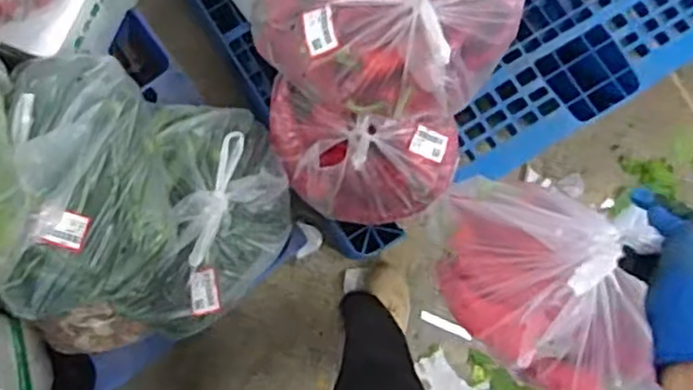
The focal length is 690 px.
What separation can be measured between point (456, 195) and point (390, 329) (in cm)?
42.0

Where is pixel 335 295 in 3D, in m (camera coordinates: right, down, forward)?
(-0.032, 0.194, 1.389)

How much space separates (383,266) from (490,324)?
61.5 centimetres

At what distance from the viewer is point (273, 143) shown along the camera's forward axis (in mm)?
1167

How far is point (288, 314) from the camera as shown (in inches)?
54.89

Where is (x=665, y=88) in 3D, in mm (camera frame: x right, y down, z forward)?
(635, -223, 1531)

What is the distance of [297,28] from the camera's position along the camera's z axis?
3.266 ft

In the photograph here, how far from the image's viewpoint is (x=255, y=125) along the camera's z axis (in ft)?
3.878

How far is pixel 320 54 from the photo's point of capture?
3.237ft

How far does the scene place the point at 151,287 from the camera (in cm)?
104.1

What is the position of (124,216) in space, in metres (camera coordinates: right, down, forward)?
(-0.324, 0.031, 0.964)

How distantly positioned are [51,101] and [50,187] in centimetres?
14.2

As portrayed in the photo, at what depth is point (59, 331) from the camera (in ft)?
3.537

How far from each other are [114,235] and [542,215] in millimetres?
567

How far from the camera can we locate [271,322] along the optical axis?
1.390 metres

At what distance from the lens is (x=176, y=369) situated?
4.408ft

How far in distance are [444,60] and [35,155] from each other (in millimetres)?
571
